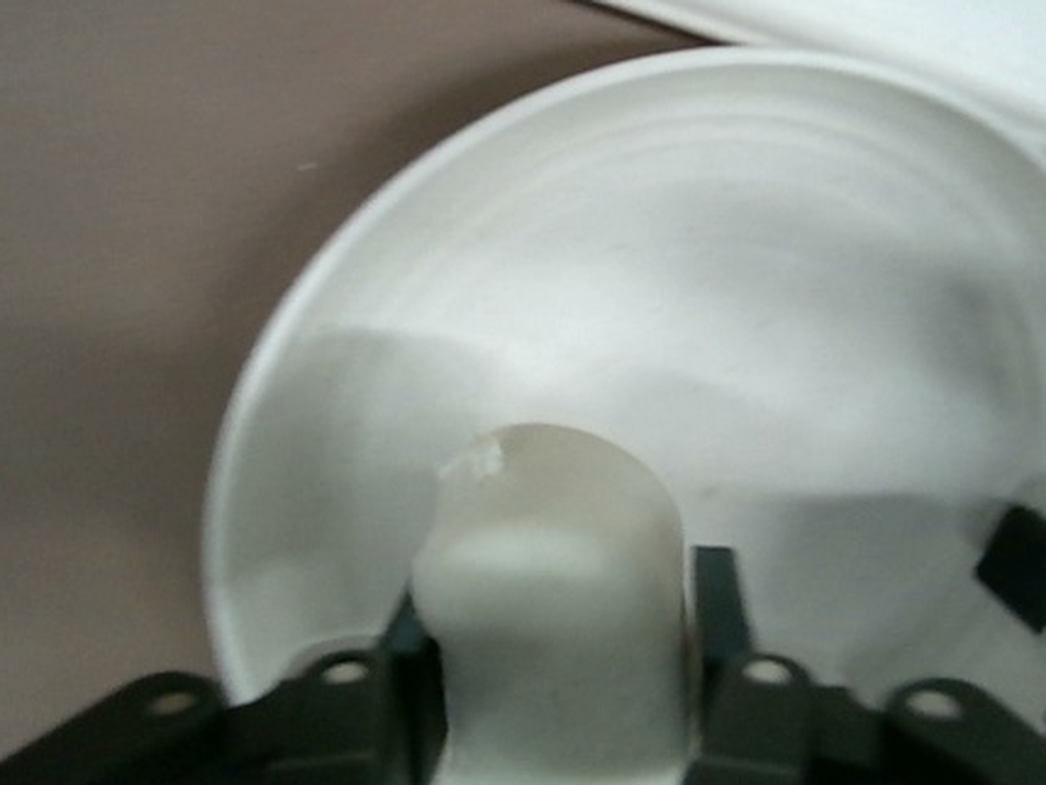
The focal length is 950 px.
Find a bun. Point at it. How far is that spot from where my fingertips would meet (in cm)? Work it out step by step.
Where the fingertips would meet: at (579, 636), depth: about 16.4 cm
Bun: at (554, 610), depth: about 12.4 cm
Forward = object depth - fingertip depth = 12.4 - 16.4 = -4.0 cm
Right of the fingertips: about -0.1 cm
Down from the fingertips: about -1.8 cm
Distance = sqrt(forward^2 + right^2 + down^2) = sqrt((-4.0)^2 + (-0.1)^2 + (-1.8)^2) = 4.4 cm
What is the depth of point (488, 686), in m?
0.129
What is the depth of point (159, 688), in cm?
10.9
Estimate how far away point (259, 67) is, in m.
0.170
